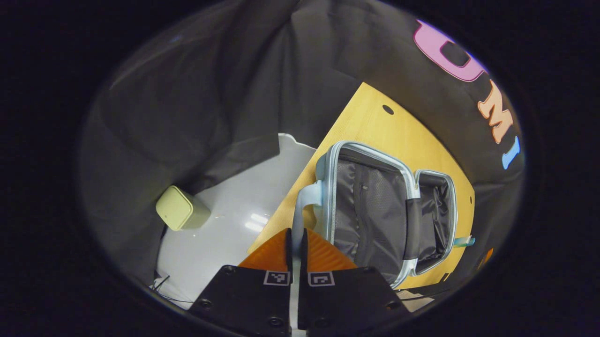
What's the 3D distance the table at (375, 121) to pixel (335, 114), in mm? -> around 406mm
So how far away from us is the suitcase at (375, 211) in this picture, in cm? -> around 25.1cm
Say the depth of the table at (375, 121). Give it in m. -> around 0.423m
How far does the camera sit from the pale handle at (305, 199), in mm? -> around 181mm
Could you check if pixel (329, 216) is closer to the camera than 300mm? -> yes
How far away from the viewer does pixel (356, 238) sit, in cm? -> around 22.2cm
